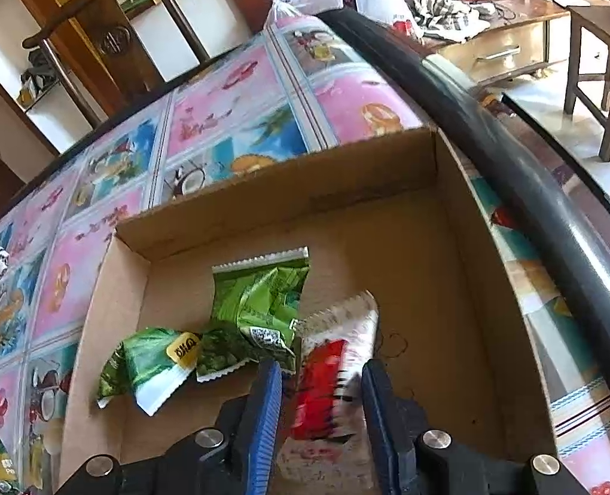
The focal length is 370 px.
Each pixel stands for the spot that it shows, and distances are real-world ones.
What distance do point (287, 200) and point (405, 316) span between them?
0.298 ft

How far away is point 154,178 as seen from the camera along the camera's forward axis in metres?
0.316

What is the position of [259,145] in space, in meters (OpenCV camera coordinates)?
(-0.036, -0.080, 0.278)

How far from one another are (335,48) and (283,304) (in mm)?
273

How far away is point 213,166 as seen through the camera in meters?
0.288

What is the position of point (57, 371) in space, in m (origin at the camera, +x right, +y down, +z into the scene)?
(-0.191, 0.090, 0.223)

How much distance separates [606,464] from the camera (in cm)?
8.5

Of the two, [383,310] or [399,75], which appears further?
[399,75]

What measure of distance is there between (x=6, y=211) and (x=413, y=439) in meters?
0.710

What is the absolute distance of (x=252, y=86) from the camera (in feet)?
1.107

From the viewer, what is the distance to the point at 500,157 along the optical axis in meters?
0.185

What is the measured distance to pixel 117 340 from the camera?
0.198m

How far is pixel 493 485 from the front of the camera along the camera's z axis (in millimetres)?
60

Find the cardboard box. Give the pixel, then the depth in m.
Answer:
(467, 243), 0.151 m

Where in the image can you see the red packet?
(323, 387)

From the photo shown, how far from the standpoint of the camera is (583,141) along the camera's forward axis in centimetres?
106.2

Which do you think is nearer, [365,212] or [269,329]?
[269,329]

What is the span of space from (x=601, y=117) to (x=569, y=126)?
0.613 ft
